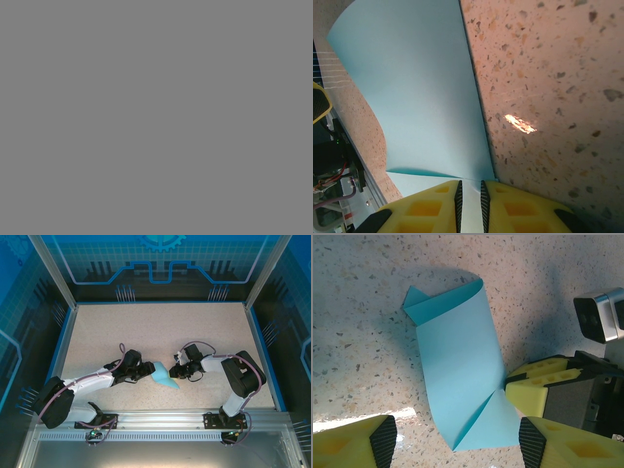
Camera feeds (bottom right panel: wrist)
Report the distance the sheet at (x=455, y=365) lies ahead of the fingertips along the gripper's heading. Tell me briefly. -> The sheet at (x=455, y=365): 2.8 inches.
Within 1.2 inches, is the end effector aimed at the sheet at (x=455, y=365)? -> yes
